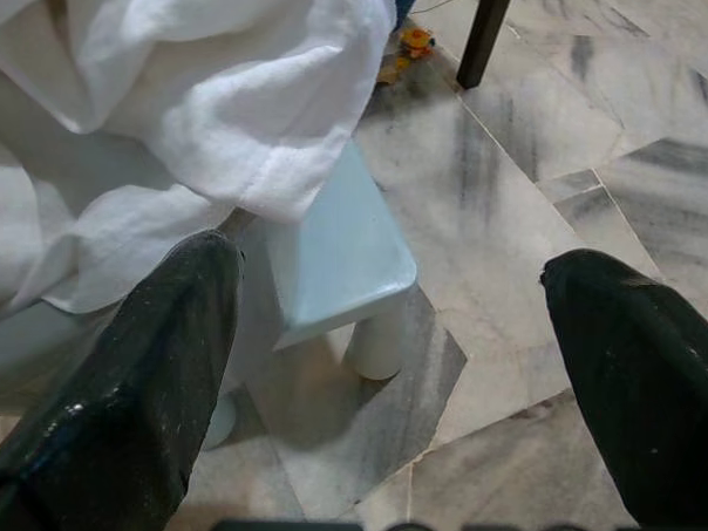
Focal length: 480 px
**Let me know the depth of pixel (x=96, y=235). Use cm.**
About 12.7 centimeters from the camera.

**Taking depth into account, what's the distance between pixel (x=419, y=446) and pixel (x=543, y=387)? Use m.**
approx 0.214 meters

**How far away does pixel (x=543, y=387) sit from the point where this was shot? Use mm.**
Its depth is about 727 millimeters.

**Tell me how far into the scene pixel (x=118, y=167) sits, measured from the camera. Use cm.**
Roughly 13.8 centimeters.

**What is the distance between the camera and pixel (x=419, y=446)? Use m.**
I'd say 0.677 meters.

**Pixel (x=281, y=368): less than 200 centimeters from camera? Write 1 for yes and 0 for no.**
1

